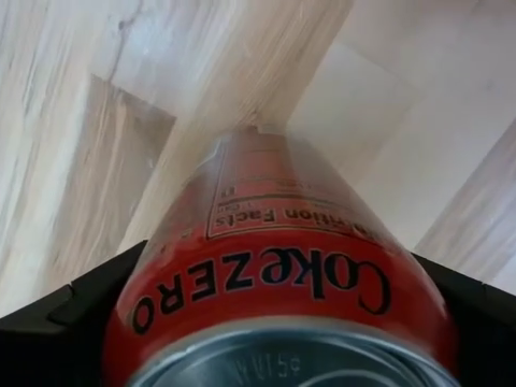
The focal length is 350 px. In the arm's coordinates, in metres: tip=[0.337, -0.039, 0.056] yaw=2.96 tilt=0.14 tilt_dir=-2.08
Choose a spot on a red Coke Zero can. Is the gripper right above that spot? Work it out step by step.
Red Coke Zero can: pixel (277, 290)
Where the gripper would land: (264, 257)
Offset right in the picture: about -0.005 m, after correcting for the viewing angle (in raw pixels, the point is right of the landing spot)
Offset up in the picture: about 0.016 m, after correcting for the viewing angle (in raw pixels, the point is below the landing spot)
Picture right, in the arm's axes = (cos(yaw), sin(yaw)) = (cos(2.96), sin(2.96)) = (-0.984, 0.181)
Picture up, in the arm's axes = (-sin(yaw), cos(yaw)) = (-0.181, -0.984)
Move = offset right * picture right + offset up * picture up = -0.005 * (-0.984, 0.181) + 0.016 * (-0.181, -0.984) = (0.002, -0.017) m
Target = tip + move = (0.337, -0.039) + (0.002, -0.017) = (0.339, -0.056) m
Length of the move = sqrt(0.002^2 + (-0.017)^2) = 0.017 m
Lined up (within 0.02 m)? 0.017 < 0.02, so yes
